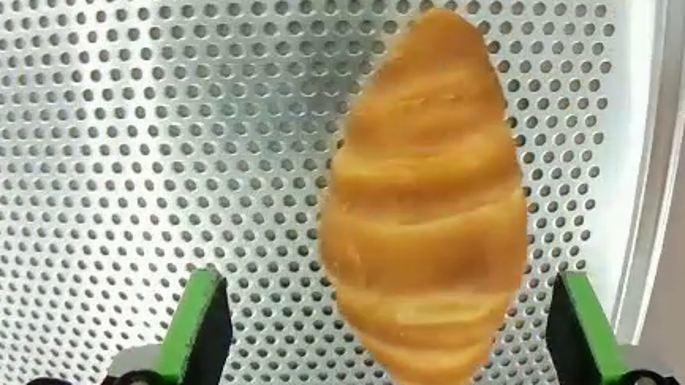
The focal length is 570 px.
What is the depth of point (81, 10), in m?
0.181
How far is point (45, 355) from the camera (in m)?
0.218
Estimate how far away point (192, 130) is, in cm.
19.8
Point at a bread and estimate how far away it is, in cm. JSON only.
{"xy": [424, 213], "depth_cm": 16.6}
